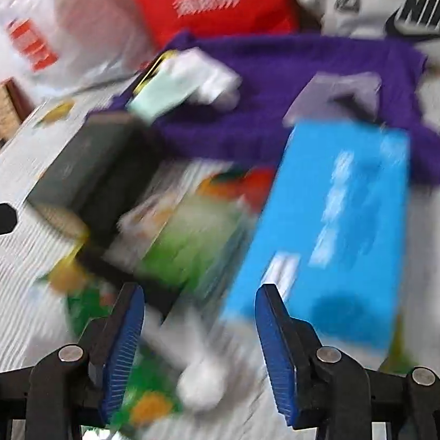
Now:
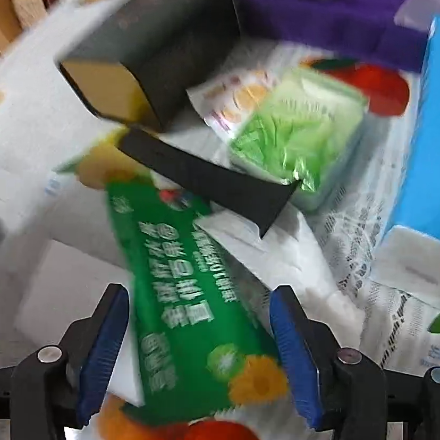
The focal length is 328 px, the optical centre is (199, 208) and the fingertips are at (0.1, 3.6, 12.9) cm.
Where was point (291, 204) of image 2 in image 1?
[183, 299]
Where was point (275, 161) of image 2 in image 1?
[168, 271]
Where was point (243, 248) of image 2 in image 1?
[151, 333]
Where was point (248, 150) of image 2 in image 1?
[152, 264]
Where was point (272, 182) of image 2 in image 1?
[165, 288]
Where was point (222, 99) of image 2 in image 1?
[141, 223]
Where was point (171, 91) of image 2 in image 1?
[105, 220]
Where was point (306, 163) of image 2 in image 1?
[188, 271]
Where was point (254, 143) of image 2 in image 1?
[155, 259]
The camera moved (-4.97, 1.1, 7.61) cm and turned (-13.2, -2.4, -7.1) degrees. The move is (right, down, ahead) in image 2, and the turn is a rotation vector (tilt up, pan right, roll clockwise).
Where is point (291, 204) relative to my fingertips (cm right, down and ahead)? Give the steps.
Match in image 1: (183, 299)
Lens distortion: small
Corrected for the turn = (183, 299) rotated by (13.2, 2.4, 7.1) degrees = (191, 220)
Shift in x = 191 - 291 = -100 px
Pixels from centre = 191 - 199 = -8 px
Depth = (focal length · move right - pixels from centre · move ahead) / shift = (328 · (-4.97) - (-8) · 7.61) / (-100) = (-1630.16 - (-60.88)) / (-100) = -1569.28 / (-100) = 15.7 cm
Right of the camera = (x - centre x) · depth / focal length = (291 - 199) · 15.7 / 328 = 4.4 cm
Down from the camera = (y - centre y) · depth / focal length = (204 - 208) · 15.7 / 328 = -0.2 cm
From the fingertips = (right, down, depth) - fingertips = (4.4, -0.2, 15.7) - (0.1, 3.6, 12.9) = (4.3, -3.8, 2.8) cm
Is that point where the fingertips would close? no
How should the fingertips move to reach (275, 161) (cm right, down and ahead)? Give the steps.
Match in image 1: (168, 271)
Lens distortion: small
Corrected for the turn = (168, 271) rotated by (13.2, 2.4, 7.1) degrees = (179, 191)
Shift in x = 179 - 275 = -96 px
Pixels from centre = 179 - 199 = -20 px
Depth = (focal length · move right - pixels from centre · move ahead) / shift = (328 · (-4.97) - (-20) · 7.61) / (-96) = (-1630.16 - (-152.2)) / (-96) = -1477.96 / (-96) = 15.4 cm
Right of the camera = (x - centre x) · depth / focal length = (275 - 199) · 15.4 / 328 = 3.6 cm
Down from the camera = (y - centre y) · depth / focal length = (161 - 208) · 15.4 / 328 = -2.2 cm
From the fingertips = (right, down, depth) - fingertips = (3.6, -2.2, 15.4) - (0.1, 3.6, 12.9) = (3.5, -5.8, 2.5) cm
Is that point where the fingertips would close? no
